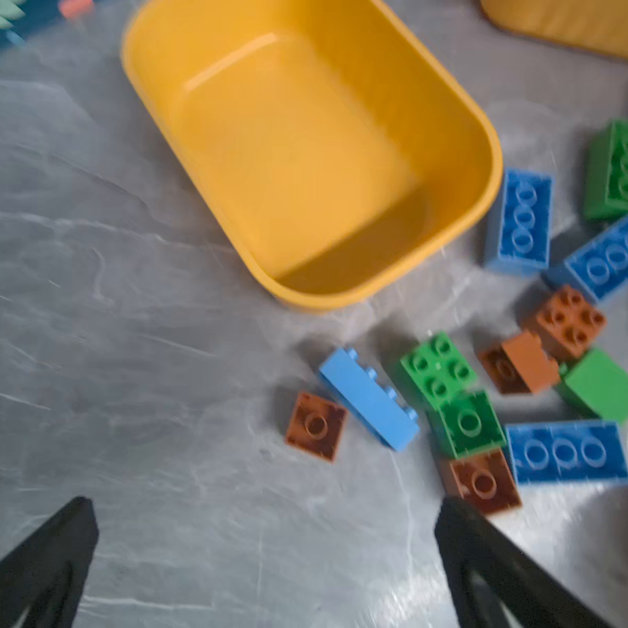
Between the small green brick seen at (622, 171) and the small reddish-brown studded plastic brick seen at (318, 417), the object the gripper's fingertips would have to travel a shorter distance to reach is the small reddish-brown studded plastic brick.
To place the small green brick seen at (622, 171) at the blue brick seen at (371, 402), the robot would have to move it horizontally to the left in the image.
The vertical direction in the picture that takes the small green brick seen at (622, 171) to the blue brick seen at (371, 402) is down.
